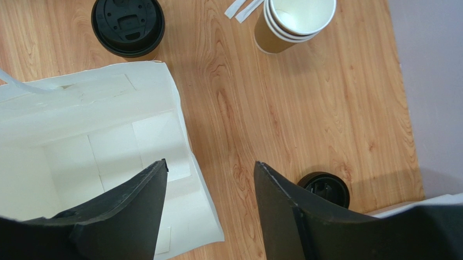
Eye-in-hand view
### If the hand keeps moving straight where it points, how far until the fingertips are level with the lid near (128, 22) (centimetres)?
Approx. 22.1 centimeters

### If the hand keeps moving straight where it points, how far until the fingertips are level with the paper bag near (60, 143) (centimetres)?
Approx. 15.9 centimeters

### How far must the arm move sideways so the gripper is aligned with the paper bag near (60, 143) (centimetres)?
Left by 23.3 centimeters

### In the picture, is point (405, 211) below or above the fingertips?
Below

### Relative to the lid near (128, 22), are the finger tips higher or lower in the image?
Lower

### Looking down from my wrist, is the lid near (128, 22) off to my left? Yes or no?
Yes

